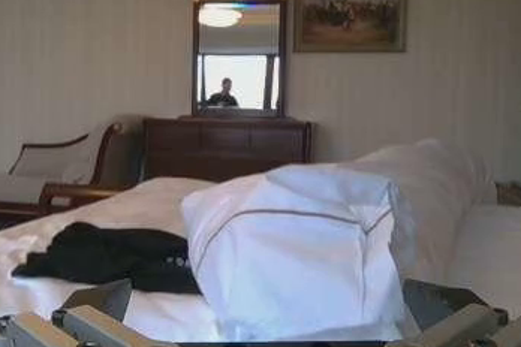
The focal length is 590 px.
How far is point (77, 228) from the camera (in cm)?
108.0
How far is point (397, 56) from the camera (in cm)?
414.4
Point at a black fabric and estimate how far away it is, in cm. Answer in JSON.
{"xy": [84, 253], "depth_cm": 101.0}
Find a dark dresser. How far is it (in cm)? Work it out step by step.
Position in the image: (210, 148)
Edges: (144, 147), (311, 150)
Span in the image = sqrt((311 - 144)^2 + (150 - 147)^2) = 167 px
Real span: about 114.1 cm
Distance = focal length * real span / span in the image = 590 * 114.1 / 167 = 403.1 cm
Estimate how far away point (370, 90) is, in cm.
419.3
